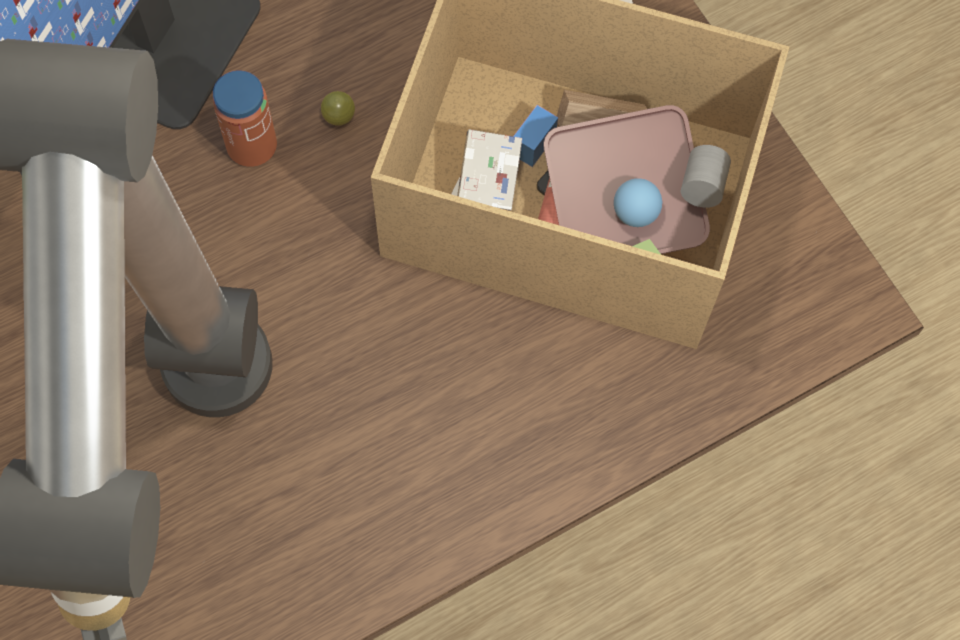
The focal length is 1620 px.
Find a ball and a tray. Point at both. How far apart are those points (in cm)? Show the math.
Ball: at (637, 202), depth ≈ 185.6 cm
Tray: at (617, 160), depth ≈ 191.7 cm
Difference across the image ≈ 5.7 cm
Depth difference = 191.7 - 185.6 = 6.1 cm
Straight-line distance = √(difference across the image² + depth difference²) = √(5.7² + 6.1²) = 8.3 cm
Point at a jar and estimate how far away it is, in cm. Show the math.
Location: (244, 118)
Edges: (219, 125), (269, 111)
Span in the image = √((269 - 219)² + (125 - 111)²) = 52 px
True span ≈ 6.2 cm
Depth = focal length × true span / span in the image = 1620 × 6.2 / 52 = 193.2 cm
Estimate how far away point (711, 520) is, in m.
2.804
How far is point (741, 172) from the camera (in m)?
1.981
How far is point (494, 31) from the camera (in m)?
1.992
